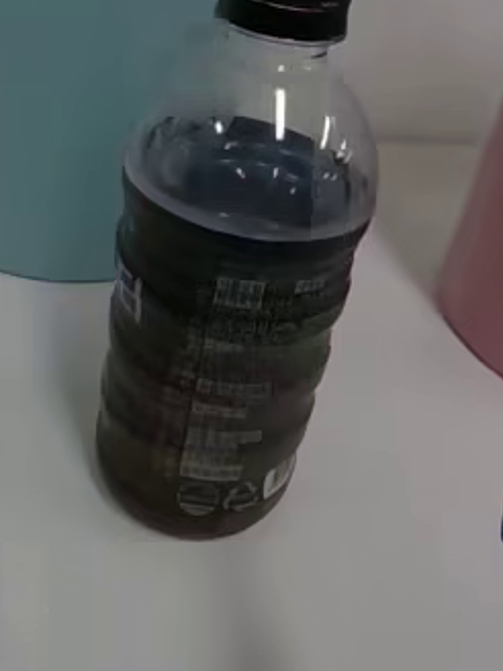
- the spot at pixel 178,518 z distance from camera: 26 cm.
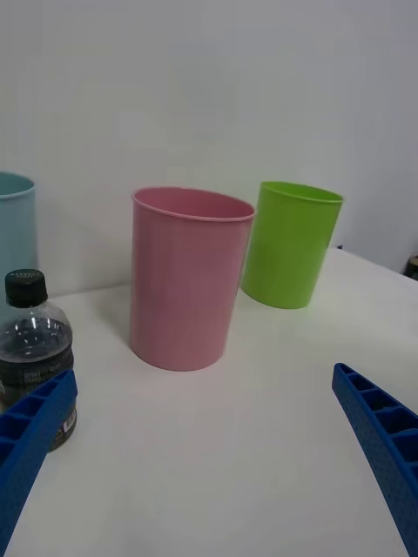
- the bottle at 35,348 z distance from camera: 29 cm.
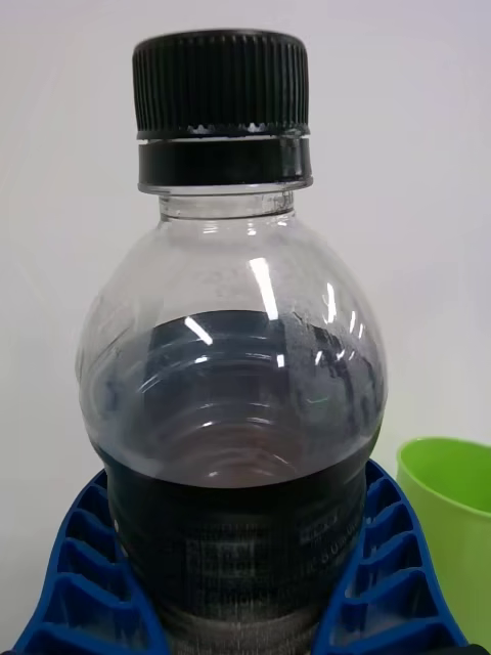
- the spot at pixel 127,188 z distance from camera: 32 cm.
